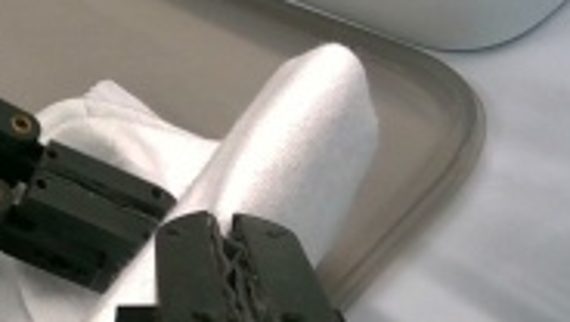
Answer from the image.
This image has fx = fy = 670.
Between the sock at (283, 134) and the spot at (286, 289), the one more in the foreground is the spot at (286, 289).
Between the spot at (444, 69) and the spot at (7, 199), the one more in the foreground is the spot at (7, 199).
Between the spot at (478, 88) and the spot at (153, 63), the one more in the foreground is the spot at (478, 88).
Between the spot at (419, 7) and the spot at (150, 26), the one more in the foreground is the spot at (419, 7).
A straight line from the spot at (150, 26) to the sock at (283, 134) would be 162 millimeters long.
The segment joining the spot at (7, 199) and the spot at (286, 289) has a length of 85 millimeters.
